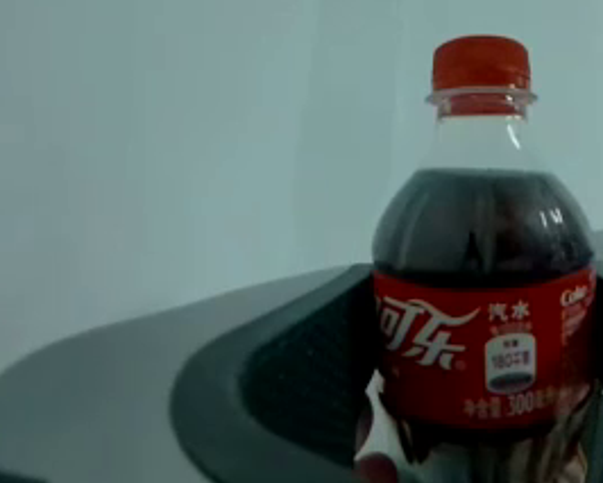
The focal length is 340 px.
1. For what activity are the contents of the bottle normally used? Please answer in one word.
Drinking
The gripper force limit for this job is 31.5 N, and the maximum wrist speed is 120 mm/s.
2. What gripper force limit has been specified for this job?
The limit is 31.5 N.
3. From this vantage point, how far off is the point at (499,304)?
It's about 7.9 centimeters away.
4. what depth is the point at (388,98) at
Roughly 50.7 centimeters from the viewpoint.
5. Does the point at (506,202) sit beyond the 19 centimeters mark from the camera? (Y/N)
N
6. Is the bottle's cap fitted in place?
Yes, it is fitted.
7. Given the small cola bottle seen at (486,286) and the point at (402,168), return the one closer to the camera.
Going with the small cola bottle seen at (486,286).
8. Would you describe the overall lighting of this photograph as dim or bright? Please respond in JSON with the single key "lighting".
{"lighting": "dim"}
